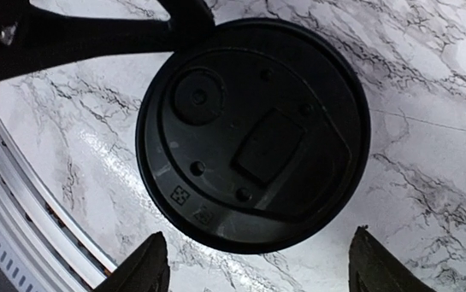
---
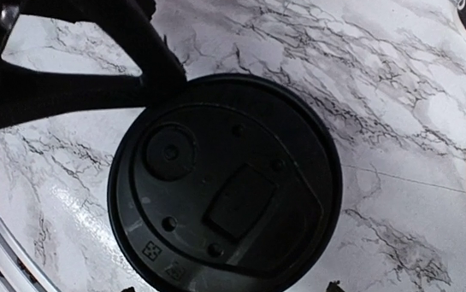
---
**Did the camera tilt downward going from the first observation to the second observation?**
no

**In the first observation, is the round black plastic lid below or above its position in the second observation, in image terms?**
above

